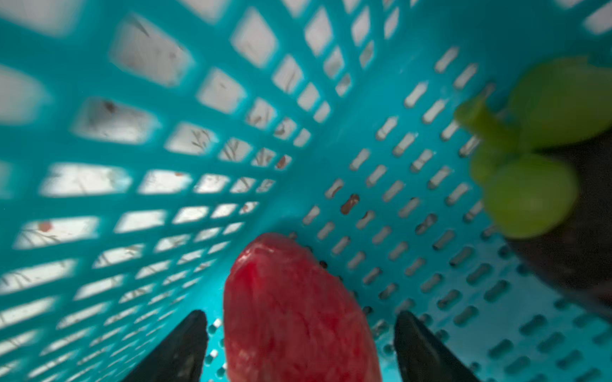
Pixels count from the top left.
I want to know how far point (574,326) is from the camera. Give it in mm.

90 millimetres

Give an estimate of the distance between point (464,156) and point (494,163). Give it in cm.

2.0 centimetres

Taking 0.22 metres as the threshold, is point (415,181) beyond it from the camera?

nope

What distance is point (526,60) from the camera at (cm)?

7.6 centimetres

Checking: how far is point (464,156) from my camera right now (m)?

0.086 metres

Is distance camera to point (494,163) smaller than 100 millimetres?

yep

